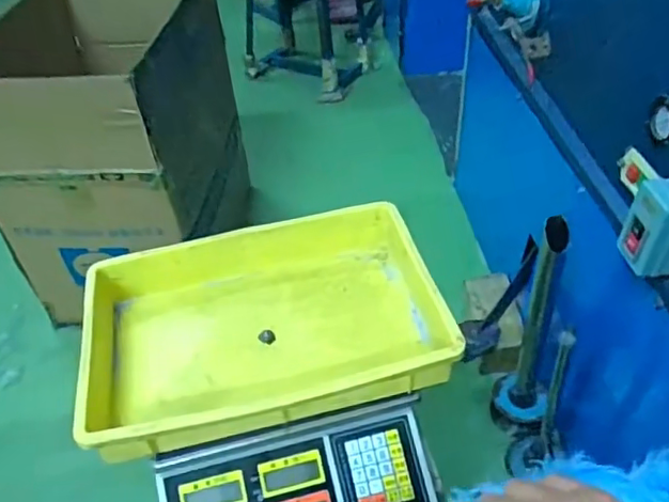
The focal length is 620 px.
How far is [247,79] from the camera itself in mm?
2196

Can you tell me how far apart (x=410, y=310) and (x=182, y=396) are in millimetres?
260

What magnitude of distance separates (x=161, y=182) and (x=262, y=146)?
2.473 feet

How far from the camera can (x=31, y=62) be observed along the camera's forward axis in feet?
4.567

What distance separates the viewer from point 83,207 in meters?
1.115

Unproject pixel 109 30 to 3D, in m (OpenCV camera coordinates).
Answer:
(-0.540, -0.530, 1.487)

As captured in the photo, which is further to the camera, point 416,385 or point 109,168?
point 109,168

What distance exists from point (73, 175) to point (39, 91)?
0.151 meters

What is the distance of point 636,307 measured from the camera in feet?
2.907

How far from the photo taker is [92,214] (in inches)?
44.24

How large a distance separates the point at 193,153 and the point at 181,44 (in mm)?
207

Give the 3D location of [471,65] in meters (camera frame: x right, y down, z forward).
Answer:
(0.318, -0.429, 1.432)

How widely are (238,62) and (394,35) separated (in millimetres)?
551

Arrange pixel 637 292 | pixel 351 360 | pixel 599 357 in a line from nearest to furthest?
pixel 351 360
pixel 637 292
pixel 599 357

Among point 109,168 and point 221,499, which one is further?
point 109,168

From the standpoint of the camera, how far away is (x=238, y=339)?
0.672 metres

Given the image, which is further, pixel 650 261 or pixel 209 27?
pixel 209 27

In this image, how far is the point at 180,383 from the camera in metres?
0.635

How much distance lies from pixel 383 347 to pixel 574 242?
503mm

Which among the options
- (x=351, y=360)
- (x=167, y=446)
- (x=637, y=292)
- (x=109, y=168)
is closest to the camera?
(x=167, y=446)

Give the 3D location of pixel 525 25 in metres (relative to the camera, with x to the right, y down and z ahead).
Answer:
(0.319, -0.378, 1.035)

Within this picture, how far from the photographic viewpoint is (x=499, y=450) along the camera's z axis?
1.106m

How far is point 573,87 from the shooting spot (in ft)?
3.096
